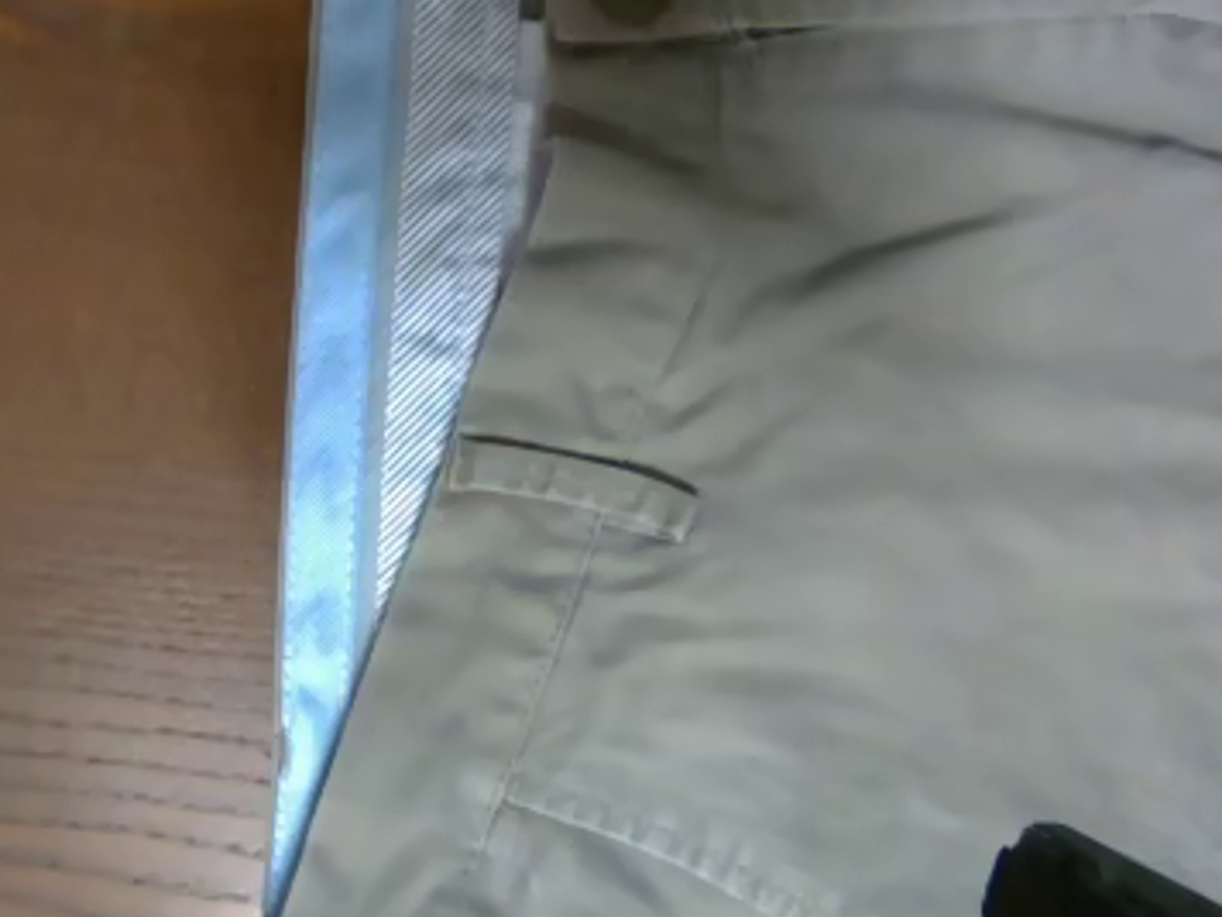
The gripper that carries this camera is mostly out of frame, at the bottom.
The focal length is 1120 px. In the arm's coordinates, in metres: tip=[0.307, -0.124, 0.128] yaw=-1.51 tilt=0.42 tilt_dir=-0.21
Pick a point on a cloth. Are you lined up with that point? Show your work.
Cloth: pixel (993, 513)
Spot straight below the gripper: (394, 641)
Offset right in the image ~ 0.120 m
Offset up in the image ~ 0.025 m
Image right, in the arm's axes = (cos(yaw), sin(yaw)) = (cos(-1.51), sin(-1.51)) = (0.061, -0.998)
Image up, in the arm's axes = (-sin(yaw), cos(yaw)) = (0.998, 0.061)
Move = offset right * image right + offset up * image up = 0.120 * (0.061, -0.998) + 0.025 * (0.998, 0.061) = (0.032, -0.118) m
Goal = tip + move = (0.307, -0.124) + (0.032, -0.118) = (0.339, -0.242) m
Distance to move = sqrt(0.032**2 + (-0.118)**2) = 0.122 m
Lined up (within 0.02 m)? 0.122 >= 0.02, so no
